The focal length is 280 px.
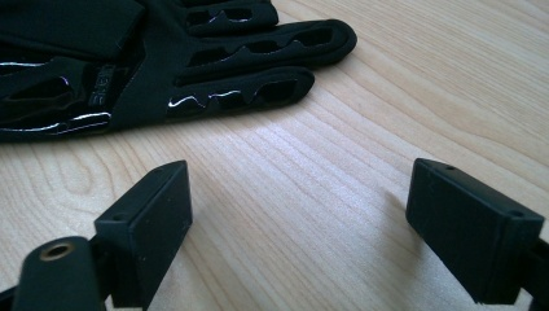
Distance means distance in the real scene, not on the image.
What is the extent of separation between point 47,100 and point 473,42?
20.4cm

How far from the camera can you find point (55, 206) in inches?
4.11

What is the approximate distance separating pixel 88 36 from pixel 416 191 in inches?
5.71

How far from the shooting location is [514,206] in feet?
0.193

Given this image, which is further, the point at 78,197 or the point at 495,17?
the point at 495,17

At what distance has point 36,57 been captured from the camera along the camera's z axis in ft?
0.393

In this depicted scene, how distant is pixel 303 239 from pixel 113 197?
0.239 ft

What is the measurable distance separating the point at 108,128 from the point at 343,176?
9.8cm

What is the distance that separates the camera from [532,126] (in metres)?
0.121

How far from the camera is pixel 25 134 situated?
111 millimetres

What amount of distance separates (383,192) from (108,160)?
0.362 feet

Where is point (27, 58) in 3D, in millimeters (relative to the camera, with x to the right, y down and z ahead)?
(-105, -41, 119)

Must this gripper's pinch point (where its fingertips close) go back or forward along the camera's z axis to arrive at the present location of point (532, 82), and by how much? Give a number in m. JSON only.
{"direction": "forward", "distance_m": 0.021}

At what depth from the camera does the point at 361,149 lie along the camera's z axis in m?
0.116

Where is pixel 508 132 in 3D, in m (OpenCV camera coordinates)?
(0.100, -0.010, 0.119)

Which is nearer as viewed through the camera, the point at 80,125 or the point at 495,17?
the point at 80,125

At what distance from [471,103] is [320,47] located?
74 mm

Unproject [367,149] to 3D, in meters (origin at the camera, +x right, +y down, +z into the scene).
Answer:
(0.038, -0.002, 0.116)

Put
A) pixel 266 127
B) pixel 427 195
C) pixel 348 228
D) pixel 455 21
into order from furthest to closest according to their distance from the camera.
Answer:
pixel 455 21 > pixel 266 127 > pixel 348 228 > pixel 427 195

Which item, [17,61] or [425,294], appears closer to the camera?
[425,294]

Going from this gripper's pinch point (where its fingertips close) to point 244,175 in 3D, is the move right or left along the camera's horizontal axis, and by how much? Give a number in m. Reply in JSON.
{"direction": "left", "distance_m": 0.021}

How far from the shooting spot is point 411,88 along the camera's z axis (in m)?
0.132

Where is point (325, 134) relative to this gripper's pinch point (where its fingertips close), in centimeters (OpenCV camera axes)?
(1.3, -1.6, 0.7)

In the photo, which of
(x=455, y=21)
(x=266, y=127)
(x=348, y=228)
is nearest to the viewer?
(x=348, y=228)

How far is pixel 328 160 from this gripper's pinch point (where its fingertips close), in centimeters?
1.4

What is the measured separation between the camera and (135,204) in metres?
0.064

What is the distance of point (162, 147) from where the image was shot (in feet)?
0.384
